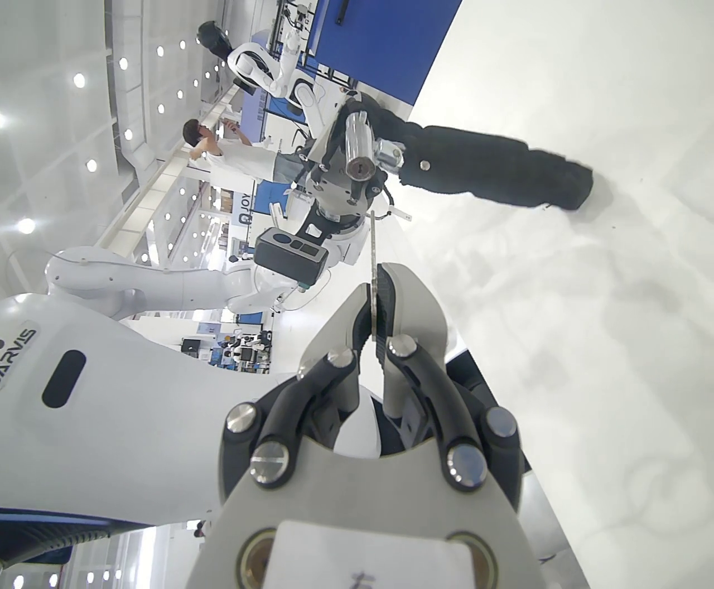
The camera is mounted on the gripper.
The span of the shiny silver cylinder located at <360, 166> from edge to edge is 0.7 inches.
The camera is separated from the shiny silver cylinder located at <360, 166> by 6.7 inches.
